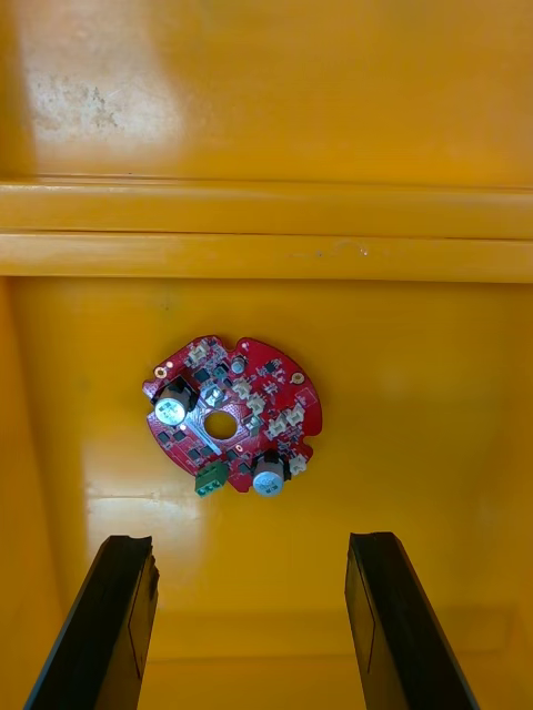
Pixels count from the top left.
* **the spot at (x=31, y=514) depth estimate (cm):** 24.1
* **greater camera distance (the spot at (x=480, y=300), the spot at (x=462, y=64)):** spot at (x=480, y=300)
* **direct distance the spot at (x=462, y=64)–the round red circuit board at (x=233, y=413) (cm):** 19.2
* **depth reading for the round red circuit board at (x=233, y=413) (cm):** 22.6
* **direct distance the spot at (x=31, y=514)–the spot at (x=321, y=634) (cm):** 20.3
